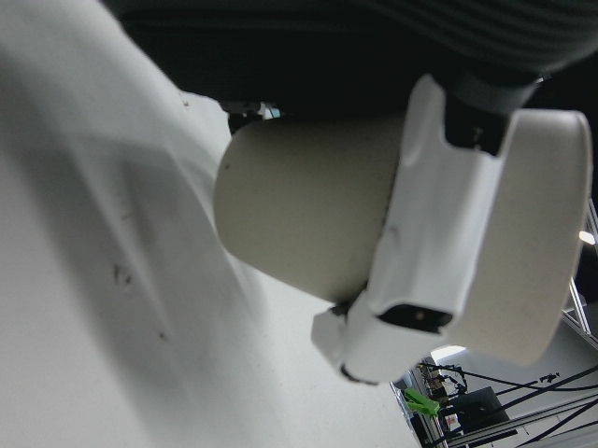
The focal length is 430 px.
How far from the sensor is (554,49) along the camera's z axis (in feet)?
0.214

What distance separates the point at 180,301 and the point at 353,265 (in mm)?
73

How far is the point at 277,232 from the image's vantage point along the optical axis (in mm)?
118

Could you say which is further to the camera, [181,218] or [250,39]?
[181,218]

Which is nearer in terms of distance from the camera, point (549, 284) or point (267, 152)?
point (549, 284)

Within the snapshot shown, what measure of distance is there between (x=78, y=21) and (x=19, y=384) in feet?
0.442

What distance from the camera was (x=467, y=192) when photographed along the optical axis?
0.076 metres

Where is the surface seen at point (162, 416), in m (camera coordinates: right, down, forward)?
(-0.038, 0.054, 0.119)

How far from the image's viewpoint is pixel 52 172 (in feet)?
0.379

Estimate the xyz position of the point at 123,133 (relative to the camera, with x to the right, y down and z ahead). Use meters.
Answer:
(-0.066, -0.033, 0.160)

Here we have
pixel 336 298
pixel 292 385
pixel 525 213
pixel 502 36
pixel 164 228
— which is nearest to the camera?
pixel 502 36

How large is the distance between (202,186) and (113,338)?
0.113 metres

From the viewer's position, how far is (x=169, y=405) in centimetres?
12.5

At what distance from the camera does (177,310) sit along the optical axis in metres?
0.148

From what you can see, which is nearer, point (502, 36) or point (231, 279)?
point (502, 36)

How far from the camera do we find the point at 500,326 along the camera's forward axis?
99 mm

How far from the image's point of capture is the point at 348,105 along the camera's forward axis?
10.6 cm

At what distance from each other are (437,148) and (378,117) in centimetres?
3.6

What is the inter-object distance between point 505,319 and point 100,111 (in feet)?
0.463

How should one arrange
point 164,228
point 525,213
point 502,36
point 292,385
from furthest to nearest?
point 292,385
point 164,228
point 525,213
point 502,36

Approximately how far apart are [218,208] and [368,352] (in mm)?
63

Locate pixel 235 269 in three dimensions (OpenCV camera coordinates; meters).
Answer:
(-0.032, 0.023, 0.215)

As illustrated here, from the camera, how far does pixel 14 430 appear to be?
79 mm
